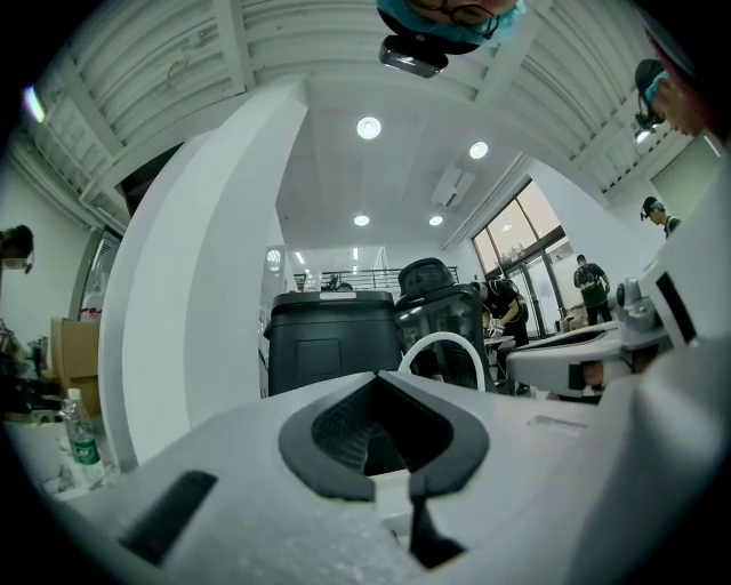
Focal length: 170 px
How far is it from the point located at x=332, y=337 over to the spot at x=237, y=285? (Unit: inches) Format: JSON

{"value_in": 14.5}

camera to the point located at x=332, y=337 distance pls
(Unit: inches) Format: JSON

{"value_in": 23.8}

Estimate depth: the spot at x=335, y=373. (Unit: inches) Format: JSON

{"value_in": 22.1}

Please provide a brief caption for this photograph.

Fisheye view of people in a bright workspace

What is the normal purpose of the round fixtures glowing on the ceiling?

Illuminating the room.

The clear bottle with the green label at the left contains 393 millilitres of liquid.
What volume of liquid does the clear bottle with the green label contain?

The bottle contains 393 millilitres of liquid.

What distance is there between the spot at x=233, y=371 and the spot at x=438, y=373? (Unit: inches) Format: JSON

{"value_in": 31.0}

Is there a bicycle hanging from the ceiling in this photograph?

No, there is not.

